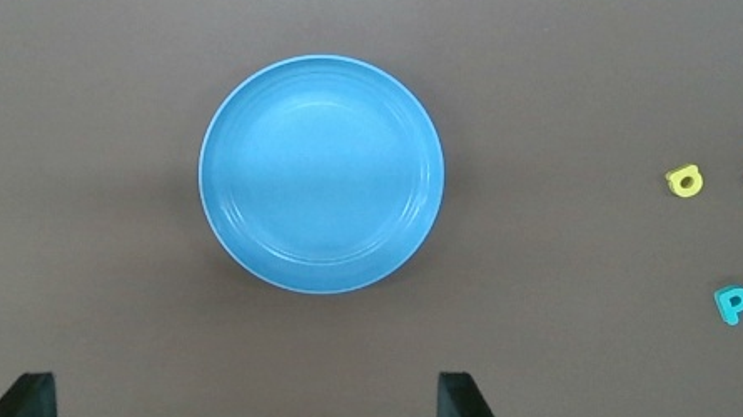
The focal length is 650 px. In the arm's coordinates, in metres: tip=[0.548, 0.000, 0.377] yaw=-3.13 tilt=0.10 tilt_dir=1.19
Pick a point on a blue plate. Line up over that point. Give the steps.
Blue plate: pixel (323, 155)
Spot straight below the gripper: (294, 135)
Gap right in the image ≈ 0.024 m
Gap up in the image ≈ -0.017 m
Image right, in the arm's axes = (cos(yaw), sin(yaw)) = (cos(-3.13), sin(-3.13)) = (-1.000, -0.012)
Image up, in the arm's axes = (-sin(yaw), cos(yaw)) = (0.012, -1.000)
Move = gap right × image right + gap up × image up = 0.024 × (-1.000, -0.012) + (-0.017) × (0.012, -1.000) = (-0.024, 0.017) m
Target = tip + move = (0.548, 0.000) + (-0.024, 0.017) = (0.524, 0.017) m
Length of the move = √((-0.024)² + 0.017²) = 0.029 m
Already lined up (within 0.02 m)? 0.029 ≥ 0.02, so no
